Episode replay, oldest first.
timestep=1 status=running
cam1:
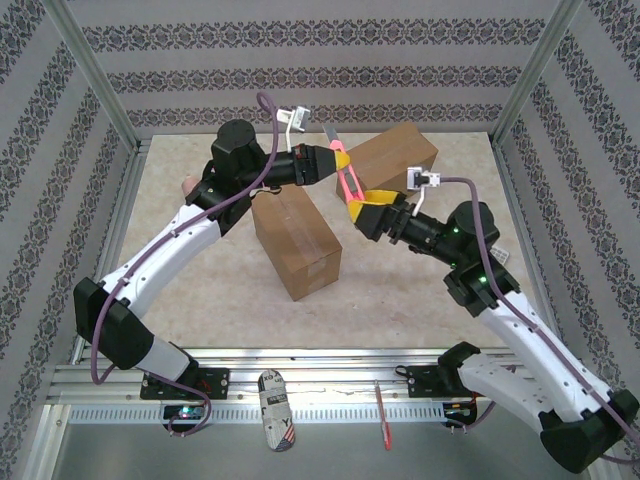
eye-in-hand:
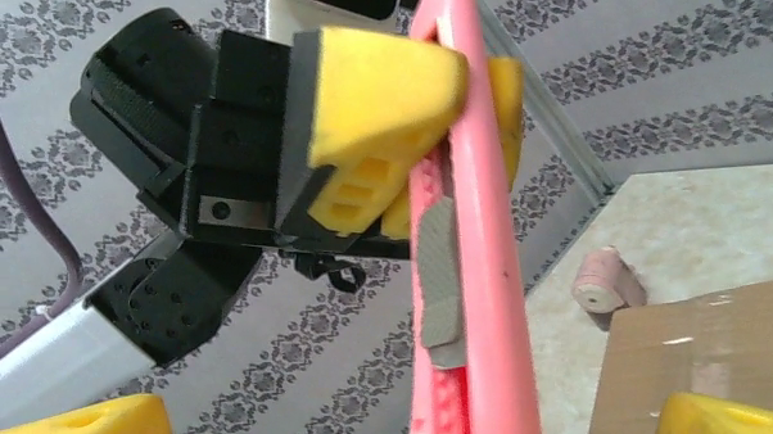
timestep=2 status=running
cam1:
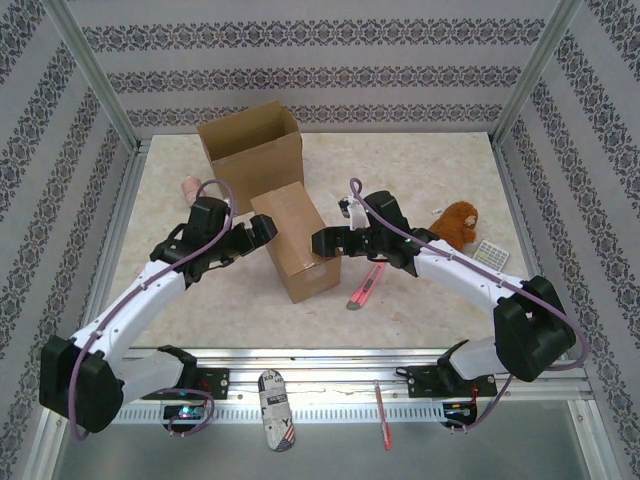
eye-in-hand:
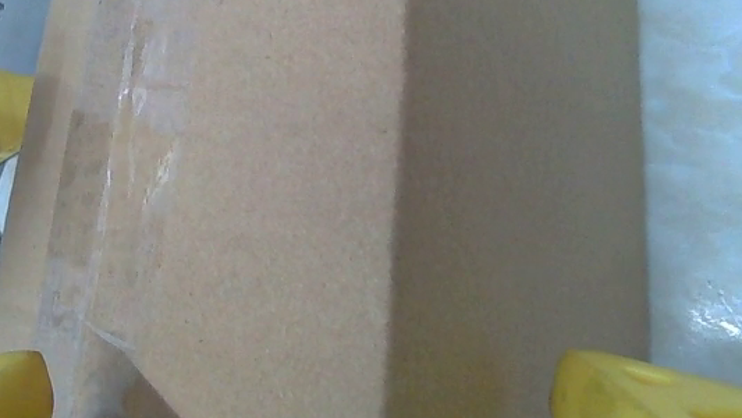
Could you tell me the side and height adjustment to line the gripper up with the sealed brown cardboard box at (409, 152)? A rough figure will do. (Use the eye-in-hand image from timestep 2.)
0.02 meters right; 0.04 meters up
